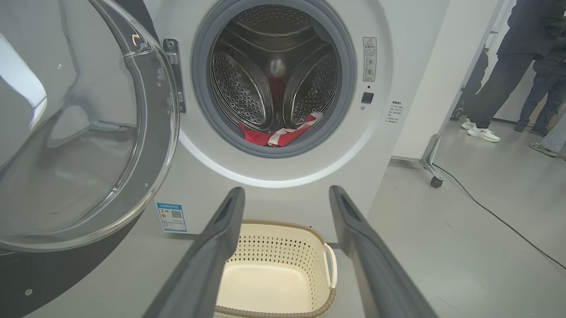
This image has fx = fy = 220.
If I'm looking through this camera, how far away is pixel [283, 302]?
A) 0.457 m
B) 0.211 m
A
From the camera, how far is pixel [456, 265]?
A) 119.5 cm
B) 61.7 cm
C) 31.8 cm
B
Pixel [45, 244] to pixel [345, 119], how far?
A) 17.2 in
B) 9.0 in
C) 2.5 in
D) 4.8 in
A
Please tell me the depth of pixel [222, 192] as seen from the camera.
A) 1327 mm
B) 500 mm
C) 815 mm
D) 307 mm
B
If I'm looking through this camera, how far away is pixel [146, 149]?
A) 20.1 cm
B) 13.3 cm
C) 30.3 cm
C
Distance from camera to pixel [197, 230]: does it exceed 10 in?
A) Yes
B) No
A
